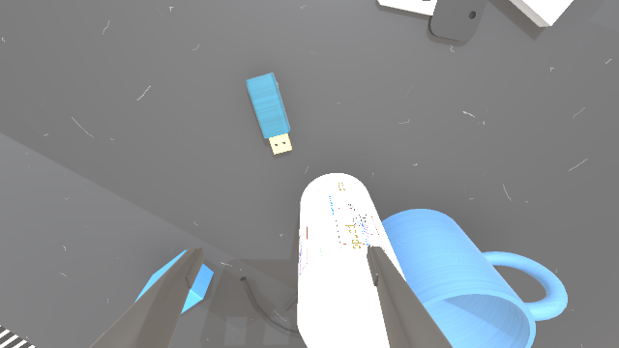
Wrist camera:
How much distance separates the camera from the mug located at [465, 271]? 0.16 meters from the camera.
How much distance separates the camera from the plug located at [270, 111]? 0.18 meters from the camera.
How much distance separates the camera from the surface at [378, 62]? 0.18 meters from the camera.
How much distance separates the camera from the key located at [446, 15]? 0.17 meters from the camera.
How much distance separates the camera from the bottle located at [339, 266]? 0.12 meters from the camera.
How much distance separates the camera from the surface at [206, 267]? 0.24 meters from the camera.
